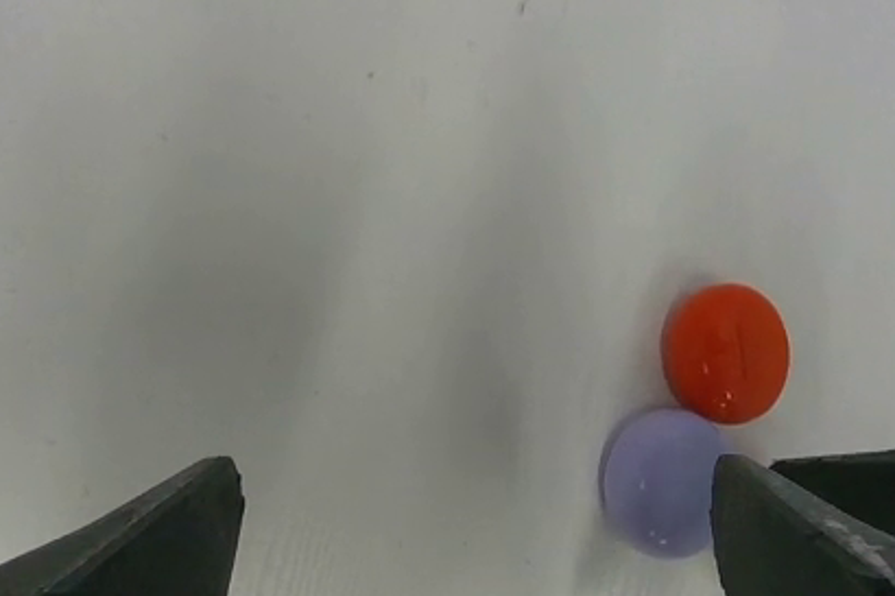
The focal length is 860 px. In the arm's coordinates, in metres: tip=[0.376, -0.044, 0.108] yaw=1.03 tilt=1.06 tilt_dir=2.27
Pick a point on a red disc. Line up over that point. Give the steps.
Red disc: at (725, 352)
Going straight down, the gripper lands at: (302, 462)
Gap right in the picture ≈ 0.138 m
Gap up in the picture ≈ 0.034 m
Picture right, in the arm's axes = (cos(yaw), sin(yaw)) = (cos(1.03), sin(1.03)) = (0.515, 0.857)
Picture up, in the arm's axes = (-sin(yaw), cos(yaw)) = (-0.857, 0.515)
Move = gap right · picture right + gap up · picture up = 0.138 · (0.515, 0.857) + 0.034 · (-0.857, 0.515) = (0.042, 0.136) m
Goal = tip + move = (0.376, -0.044) + (0.042, 0.136) = (0.418, 0.092) m
Distance to move = √(0.042² + 0.136²) = 0.142 m
Lined up already (within 0.02 m)? 0.142 ≥ 0.02, so no
